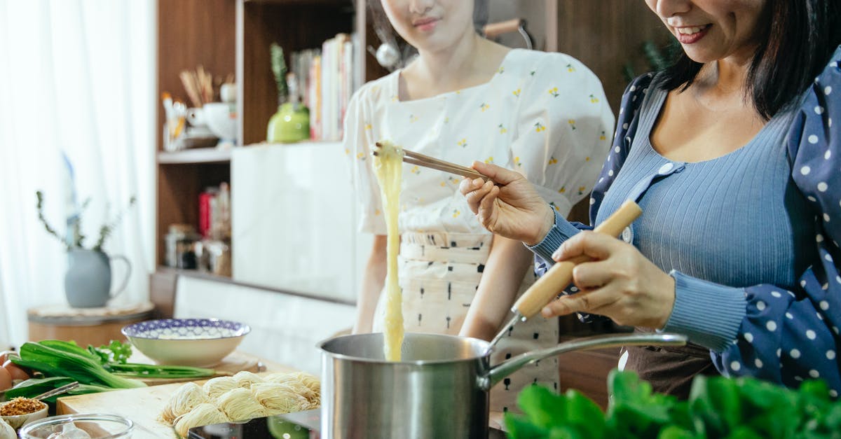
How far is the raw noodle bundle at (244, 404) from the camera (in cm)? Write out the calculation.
Edge pixels: (217, 407), (265, 407)
True span: about 6.2 cm
Apparent span = 265 - 217 = 48 px
Focal length: about 800 px
Depth = focal length * true span / apparent span = 800 * 6.2 / 48 = 103.3 cm
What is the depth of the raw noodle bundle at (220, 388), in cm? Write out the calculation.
Edge pixels: (205, 392), (234, 378)
True span: about 4.5 cm
Apparent span = sqrt((234 - 205)^2 + (392 - 378)^2) = 32 px
Depth = focal length * true span / apparent span = 800 * 4.5 / 32 = 112.5 cm
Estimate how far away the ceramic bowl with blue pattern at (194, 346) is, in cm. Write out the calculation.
Edge pixels: (121, 331), (250, 331)
True span: about 24.2 cm
Apparent span = 250 - 121 = 129 px
Depth = focal length * true span / apparent span = 800 * 24.2 / 129 = 150.1 cm
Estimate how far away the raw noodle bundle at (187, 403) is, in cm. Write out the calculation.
Edge pixels: (160, 416), (203, 388)
True span: about 7.0 cm
Apparent span = sqrt((203 - 160)^2 + (416 - 388)^2) = 51 px
Depth = focal length * true span / apparent span = 800 * 7.0 / 51 = 109.8 cm
